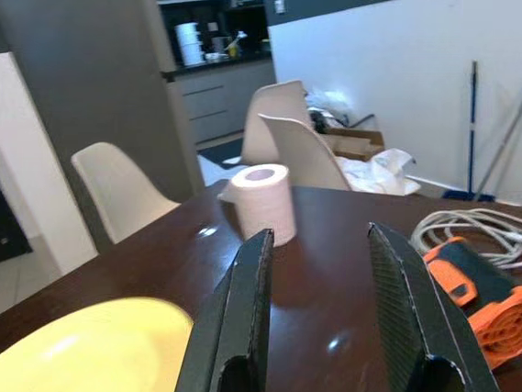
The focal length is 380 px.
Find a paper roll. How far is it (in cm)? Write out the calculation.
Location: (261, 193)
Endpoints: (236, 209), (291, 202)
Size in pixels = sqrt((291 - 236)^2 + (209 - 202)^2) = 55 px
True size: about 7.7 cm
Depth = focal length * true size / size in pixels = 380 * 7.7 / 55 = 53.2 cm
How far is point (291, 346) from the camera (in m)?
0.360
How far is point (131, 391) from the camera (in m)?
0.336
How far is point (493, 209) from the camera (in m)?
0.521
